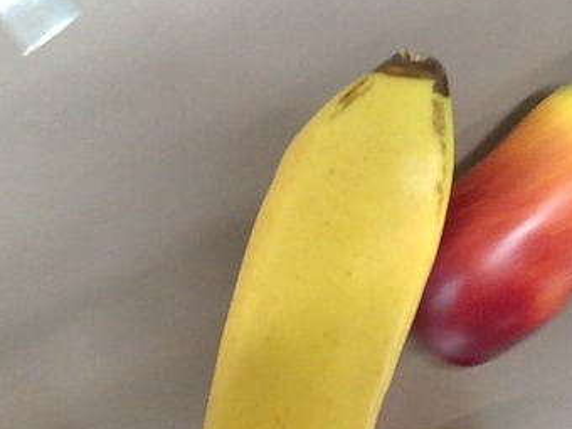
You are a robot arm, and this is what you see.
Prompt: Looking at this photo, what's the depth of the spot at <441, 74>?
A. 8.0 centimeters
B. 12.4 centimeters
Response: B. 12.4 centimeters

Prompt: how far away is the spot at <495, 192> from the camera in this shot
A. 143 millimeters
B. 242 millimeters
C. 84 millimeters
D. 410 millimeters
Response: B. 242 millimeters

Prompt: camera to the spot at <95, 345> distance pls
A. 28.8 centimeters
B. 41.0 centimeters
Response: A. 28.8 centimeters

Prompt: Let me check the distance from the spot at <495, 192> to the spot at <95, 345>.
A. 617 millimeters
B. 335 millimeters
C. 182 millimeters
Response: C. 182 millimeters

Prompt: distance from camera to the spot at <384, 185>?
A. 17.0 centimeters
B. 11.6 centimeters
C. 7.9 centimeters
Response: B. 11.6 centimeters

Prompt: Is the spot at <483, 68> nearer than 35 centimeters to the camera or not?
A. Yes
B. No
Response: A. Yes

